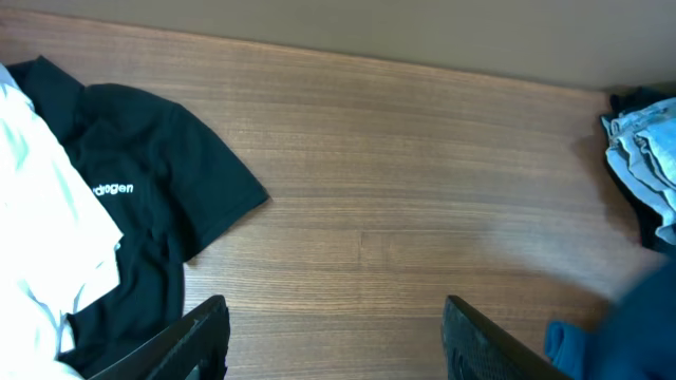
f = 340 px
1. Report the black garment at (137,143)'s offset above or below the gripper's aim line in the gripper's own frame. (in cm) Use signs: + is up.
-5.8
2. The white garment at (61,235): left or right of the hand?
left
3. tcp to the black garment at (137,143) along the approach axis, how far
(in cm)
32.5
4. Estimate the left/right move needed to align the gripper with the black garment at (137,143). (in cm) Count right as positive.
-24.4
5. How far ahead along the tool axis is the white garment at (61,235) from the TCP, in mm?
230
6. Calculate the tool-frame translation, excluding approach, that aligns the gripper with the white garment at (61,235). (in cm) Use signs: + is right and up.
[-29.4, -12.9]
